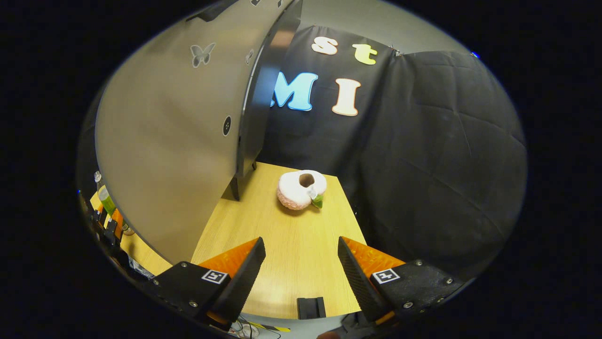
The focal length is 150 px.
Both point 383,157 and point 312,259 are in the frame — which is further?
point 383,157

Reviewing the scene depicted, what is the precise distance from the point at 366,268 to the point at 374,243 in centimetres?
80.6

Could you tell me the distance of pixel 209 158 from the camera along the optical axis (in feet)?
0.740

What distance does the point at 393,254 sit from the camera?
1.830 feet

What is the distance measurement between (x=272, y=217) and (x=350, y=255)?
0.373m

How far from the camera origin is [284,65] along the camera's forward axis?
2.293 ft

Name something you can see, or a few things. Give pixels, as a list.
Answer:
- open cabinet door (174, 155)

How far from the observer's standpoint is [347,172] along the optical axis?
970 millimetres

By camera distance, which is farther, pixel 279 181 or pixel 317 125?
pixel 317 125

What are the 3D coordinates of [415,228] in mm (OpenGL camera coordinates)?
(525, -287, -499)

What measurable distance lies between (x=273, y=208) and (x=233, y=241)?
0.188m

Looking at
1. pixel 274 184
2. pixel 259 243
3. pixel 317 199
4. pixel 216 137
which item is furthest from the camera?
pixel 274 184

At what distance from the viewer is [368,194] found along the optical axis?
830mm

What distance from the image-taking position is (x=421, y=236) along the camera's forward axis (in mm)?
458

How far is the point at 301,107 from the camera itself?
2.588ft

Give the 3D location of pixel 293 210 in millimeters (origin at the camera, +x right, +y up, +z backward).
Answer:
(-26, -141, -490)

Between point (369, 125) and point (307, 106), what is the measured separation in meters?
0.420

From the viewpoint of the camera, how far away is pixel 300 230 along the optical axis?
0.413 m
